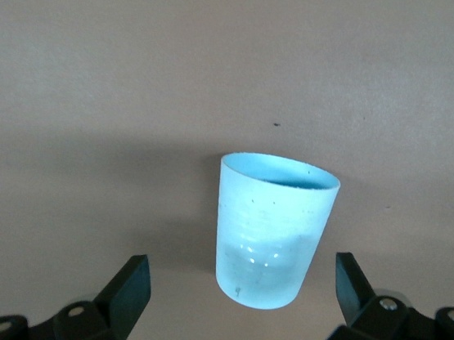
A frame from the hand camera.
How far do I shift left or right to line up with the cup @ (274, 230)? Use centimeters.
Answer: right by 1.7 cm
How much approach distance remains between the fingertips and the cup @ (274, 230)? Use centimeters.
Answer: 0.8 cm
